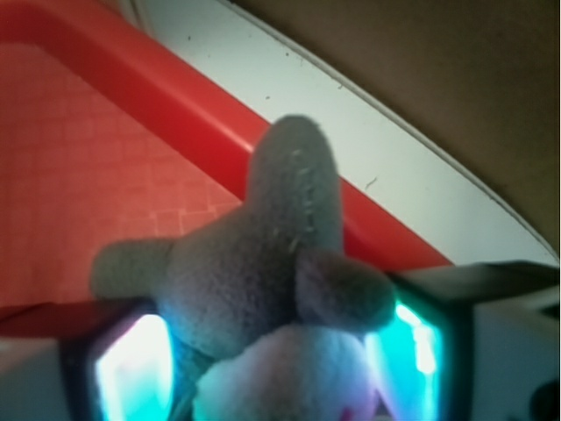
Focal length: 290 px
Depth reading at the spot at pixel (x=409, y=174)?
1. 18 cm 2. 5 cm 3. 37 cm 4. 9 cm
4.
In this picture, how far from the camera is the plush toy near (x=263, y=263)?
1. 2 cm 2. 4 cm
2.
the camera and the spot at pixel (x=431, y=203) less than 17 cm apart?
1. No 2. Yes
2.
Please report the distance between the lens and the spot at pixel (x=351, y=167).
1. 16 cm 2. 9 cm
2.
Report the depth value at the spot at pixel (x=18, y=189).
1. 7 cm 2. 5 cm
1.
